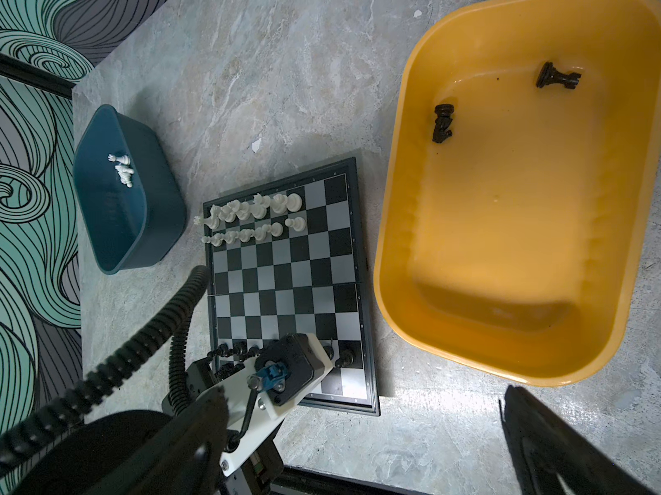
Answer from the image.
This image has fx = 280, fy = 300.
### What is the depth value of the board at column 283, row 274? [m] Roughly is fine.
0.34 m

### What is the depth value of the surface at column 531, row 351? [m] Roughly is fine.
0.20 m

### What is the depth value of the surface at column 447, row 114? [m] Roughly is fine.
0.25 m

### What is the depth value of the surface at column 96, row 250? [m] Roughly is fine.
0.50 m

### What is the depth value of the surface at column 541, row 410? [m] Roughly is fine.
0.07 m

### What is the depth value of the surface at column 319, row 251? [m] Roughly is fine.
0.32 m

